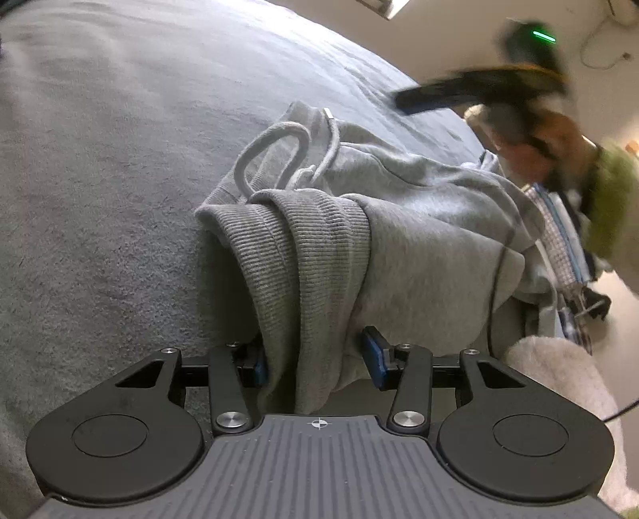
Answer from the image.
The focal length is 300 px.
Question: Which one's further back, the surface at column 250, row 243 or the surface at column 393, row 429?
Answer: The surface at column 250, row 243 is more distant.

Question: Could you figure out which of the surface at column 230, row 225 and the surface at column 550, row 215 is farther away?
Answer: The surface at column 550, row 215, it's more distant.

Question: So is the surface at column 214, row 114 further from the camera than 10 cm, would you say?
Answer: Yes.

